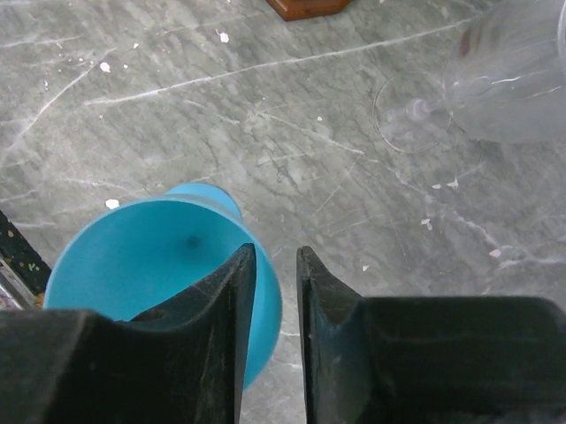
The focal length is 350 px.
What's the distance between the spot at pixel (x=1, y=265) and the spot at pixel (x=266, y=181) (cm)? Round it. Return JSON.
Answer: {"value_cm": 23}
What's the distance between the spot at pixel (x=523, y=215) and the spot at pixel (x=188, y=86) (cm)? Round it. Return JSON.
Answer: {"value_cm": 31}
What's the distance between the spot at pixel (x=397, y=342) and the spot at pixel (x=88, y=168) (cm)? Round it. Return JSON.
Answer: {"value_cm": 30}
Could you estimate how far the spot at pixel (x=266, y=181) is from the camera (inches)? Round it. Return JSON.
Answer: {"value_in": 11}
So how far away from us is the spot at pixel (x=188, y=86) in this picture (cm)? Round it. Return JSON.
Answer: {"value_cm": 27}
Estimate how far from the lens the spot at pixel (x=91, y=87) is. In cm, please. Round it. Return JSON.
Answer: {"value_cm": 27}
